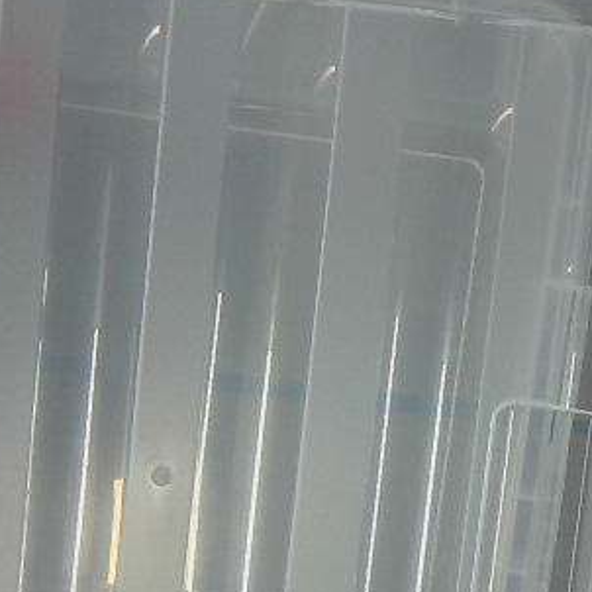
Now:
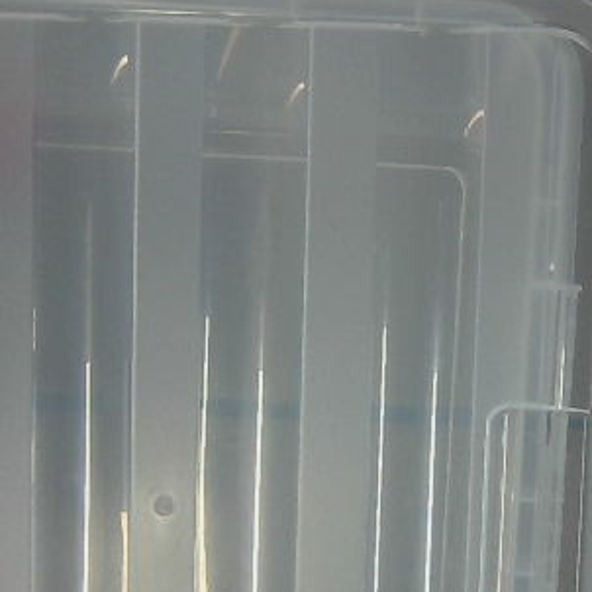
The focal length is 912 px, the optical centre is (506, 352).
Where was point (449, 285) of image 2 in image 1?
[463, 277]
